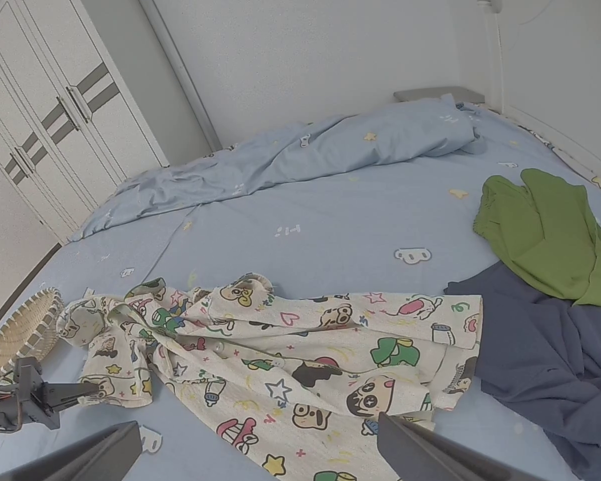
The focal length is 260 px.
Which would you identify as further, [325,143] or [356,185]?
[325,143]

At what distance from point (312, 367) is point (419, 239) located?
263 millimetres

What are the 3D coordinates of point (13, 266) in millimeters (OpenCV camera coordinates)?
(-3224, 102, 1858)

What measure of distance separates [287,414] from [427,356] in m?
0.15

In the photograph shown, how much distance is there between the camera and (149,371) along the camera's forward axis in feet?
0.94

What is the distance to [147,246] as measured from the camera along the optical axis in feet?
2.06

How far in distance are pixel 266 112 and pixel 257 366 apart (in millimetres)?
1647

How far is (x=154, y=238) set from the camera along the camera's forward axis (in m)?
0.66

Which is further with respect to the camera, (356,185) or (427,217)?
(356,185)

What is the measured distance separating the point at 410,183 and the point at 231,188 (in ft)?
1.50

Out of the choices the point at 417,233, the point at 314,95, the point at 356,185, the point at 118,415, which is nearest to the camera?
the point at 118,415

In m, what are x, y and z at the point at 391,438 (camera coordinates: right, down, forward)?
(0.036, 0.067, 0.075)

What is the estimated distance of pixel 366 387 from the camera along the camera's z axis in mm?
202

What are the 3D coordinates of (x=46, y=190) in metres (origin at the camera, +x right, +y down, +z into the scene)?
(-1.861, -0.495, 1.410)

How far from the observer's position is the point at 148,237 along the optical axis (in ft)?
2.22

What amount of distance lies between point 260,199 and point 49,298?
623 mm

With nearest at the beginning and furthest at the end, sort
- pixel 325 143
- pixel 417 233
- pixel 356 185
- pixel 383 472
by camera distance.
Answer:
pixel 383 472, pixel 417 233, pixel 356 185, pixel 325 143

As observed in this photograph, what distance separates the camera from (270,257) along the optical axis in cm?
44.8

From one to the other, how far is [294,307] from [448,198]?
1.189ft

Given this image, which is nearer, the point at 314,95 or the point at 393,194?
the point at 393,194

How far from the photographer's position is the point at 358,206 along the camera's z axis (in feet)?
1.68

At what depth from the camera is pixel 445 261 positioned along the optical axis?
353 mm

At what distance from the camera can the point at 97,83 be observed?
101.0 centimetres
